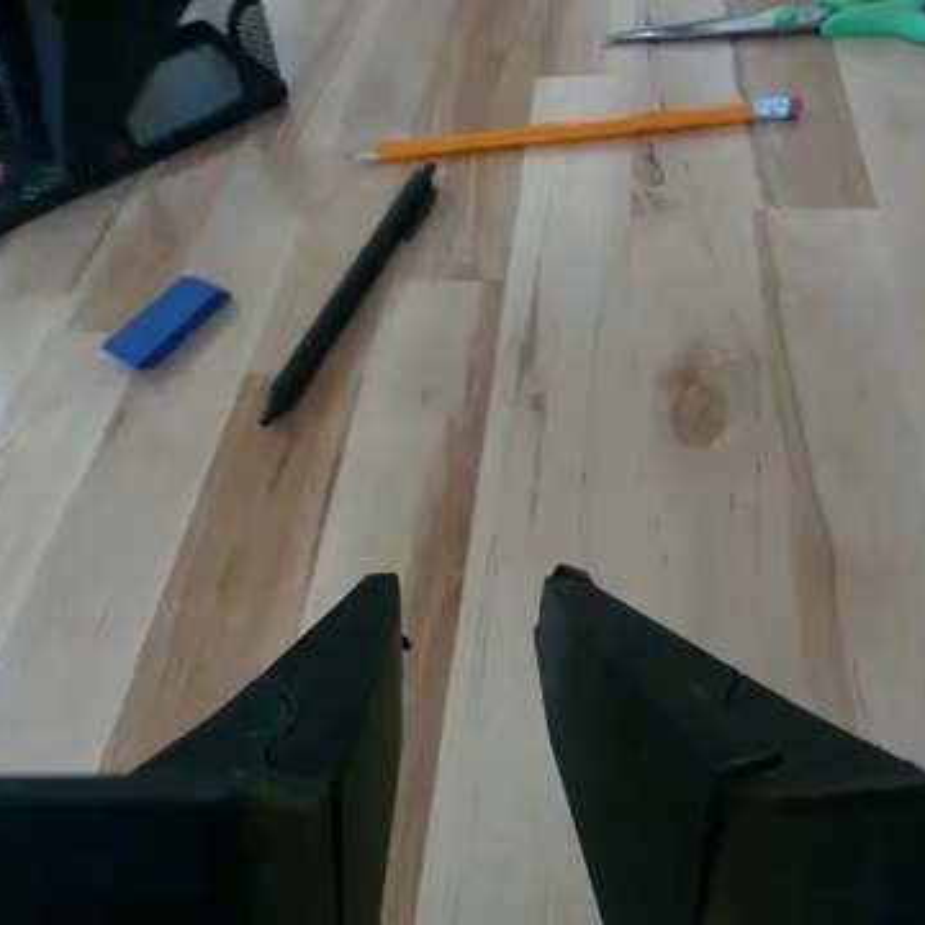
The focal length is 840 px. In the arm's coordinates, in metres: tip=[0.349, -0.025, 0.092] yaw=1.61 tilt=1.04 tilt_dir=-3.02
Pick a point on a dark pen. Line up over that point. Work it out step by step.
Dark pen: at (409, 206)
Spot straight below the gripper: (514, 838)
Error right in the image ≈ -0.022 m
Error up in the image ≈ 0.233 m
Image right, in the arm's axes = (cos(yaw), sin(yaw)) = (cos(1.61), sin(1.61)) = (-0.039, 0.999)
Image up, in the arm's axes = (-sin(yaw), cos(yaw)) = (-0.999, -0.039)
Move = error right × image right + error up × image up = -0.022 × (-0.039, 0.999) + 0.233 × (-0.999, -0.039) = (-0.232, -0.031) m
Target = tip + move = (0.349, -0.025) + (-0.232, -0.031) = (0.117, -0.056) m
Length of the move = √((-0.232)² + (-0.031)²) = 0.234 m
Already lined up (within 0.02 m)? 0.234 ≥ 0.02, so no
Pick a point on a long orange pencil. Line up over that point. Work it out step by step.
Long orange pencil: at (774, 106)
Spot straight below the gripper: (514, 838)
Error right in the image ≈ 0.128 m
Error up in the image ≈ 0.273 m
Image right, in the arm's axes = (cos(yaw), sin(yaw)) = (cos(1.61), sin(1.61)) = (-0.039, 0.999)
Image up, in the arm's axes = (-sin(yaw), cos(yaw)) = (-0.999, -0.039)
Move = error right × image right + error up × image up = 0.128 × (-0.039, 0.999) + 0.273 × (-0.999, -0.039) = (-0.278, 0.117) m
Target = tip + move = (0.349, -0.025) + (-0.278, 0.117) = (0.071, 0.092) m
Length of the move = √((-0.278)² + 0.117²) = 0.302 m
Already lined up (within 0.02 m)? 0.302 ≥ 0.02, so no
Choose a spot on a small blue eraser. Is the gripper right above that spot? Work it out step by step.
Small blue eraser: at (140, 345)
Spot straight below the gripper: (514, 838)
Error right in the image ≈ -0.121 m
Error up in the image ≈ 0.172 m
Image right, in the arm's axes = (cos(yaw), sin(yaw)) = (cos(1.61), sin(1.61)) = (-0.039, 0.999)
Image up, in the arm's axes = (-sin(yaw), cos(yaw)) = (-0.999, -0.039)
Move = error right × image right + error up × image up = -0.121 × (-0.039, 0.999) + 0.172 × (-0.999, -0.039) = (-0.167, -0.128) m
Target = tip + move = (0.349, -0.025) + (-0.167, -0.128) = (0.182, -0.153) m
Length of the move = √((-0.167)² + (-0.128)²) = 0.210 m
Lined up (within 0.02 m)? 0.210 ≥ 0.02, so no
